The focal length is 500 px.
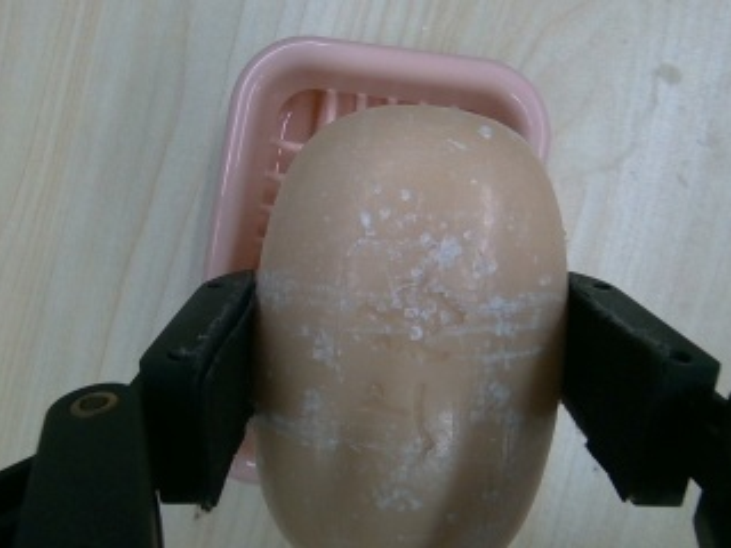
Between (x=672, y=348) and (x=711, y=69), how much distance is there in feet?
0.42

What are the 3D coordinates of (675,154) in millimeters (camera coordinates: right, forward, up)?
(96, 155, 37)

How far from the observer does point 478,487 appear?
76 mm

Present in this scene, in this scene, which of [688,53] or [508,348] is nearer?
[508,348]

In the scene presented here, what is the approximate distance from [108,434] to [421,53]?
0.12 metres

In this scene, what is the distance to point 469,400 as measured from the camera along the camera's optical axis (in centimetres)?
7.5

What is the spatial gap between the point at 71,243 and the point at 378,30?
4.97 inches

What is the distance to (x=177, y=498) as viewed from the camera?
0.233 ft

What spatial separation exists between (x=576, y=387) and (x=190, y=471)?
2.55 inches

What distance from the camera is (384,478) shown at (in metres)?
0.07

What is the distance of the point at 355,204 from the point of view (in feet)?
0.25

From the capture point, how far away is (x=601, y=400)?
0.262ft

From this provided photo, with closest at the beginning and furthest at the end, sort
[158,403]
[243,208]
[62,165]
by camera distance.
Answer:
1. [158,403]
2. [243,208]
3. [62,165]

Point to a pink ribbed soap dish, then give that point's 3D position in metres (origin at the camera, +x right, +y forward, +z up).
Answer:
[263, 126], at (-0.028, 0.138, 0.041)

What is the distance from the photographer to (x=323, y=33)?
0.16 metres

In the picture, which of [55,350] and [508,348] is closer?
[508,348]

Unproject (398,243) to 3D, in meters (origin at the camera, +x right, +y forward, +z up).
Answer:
(0.005, 0.074, 0.005)

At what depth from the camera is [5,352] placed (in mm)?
173
